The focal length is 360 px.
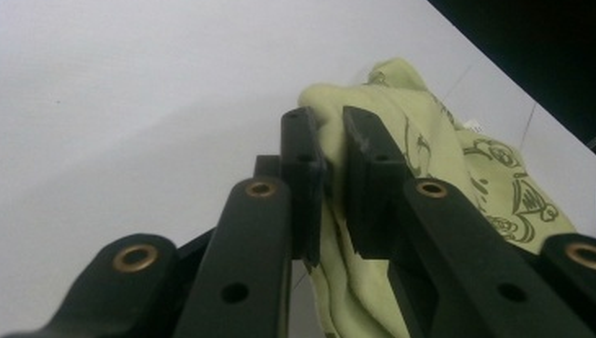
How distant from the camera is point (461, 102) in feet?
1.157

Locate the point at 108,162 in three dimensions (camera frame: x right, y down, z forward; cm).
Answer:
(-8.6, -0.3, 16.1)

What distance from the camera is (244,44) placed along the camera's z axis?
0.815 feet

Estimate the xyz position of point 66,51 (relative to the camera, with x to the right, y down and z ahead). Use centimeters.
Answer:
(-11.8, -6.0, 18.1)

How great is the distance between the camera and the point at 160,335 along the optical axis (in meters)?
0.058

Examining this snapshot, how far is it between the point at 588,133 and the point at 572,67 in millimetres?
163

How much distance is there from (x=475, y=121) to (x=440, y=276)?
327mm

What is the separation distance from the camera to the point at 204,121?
7.81 inches

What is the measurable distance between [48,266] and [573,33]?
1.079 metres

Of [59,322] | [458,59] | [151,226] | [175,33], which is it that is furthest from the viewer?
[458,59]

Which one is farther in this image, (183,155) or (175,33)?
(175,33)

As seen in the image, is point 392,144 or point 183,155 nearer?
point 392,144

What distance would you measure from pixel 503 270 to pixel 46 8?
0.235 metres

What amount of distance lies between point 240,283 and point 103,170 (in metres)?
0.130

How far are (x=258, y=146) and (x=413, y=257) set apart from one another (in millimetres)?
142

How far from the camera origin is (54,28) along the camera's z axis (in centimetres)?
18.5

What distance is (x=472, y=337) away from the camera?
0.052m

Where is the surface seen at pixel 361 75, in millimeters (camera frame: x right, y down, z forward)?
(54, -78, 297)

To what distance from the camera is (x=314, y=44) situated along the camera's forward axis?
28.7cm

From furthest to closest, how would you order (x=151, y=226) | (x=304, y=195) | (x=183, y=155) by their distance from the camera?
1. (x=183, y=155)
2. (x=151, y=226)
3. (x=304, y=195)

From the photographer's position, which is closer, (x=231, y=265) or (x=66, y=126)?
(x=231, y=265)

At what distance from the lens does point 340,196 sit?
4.02 inches

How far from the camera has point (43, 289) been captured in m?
0.126
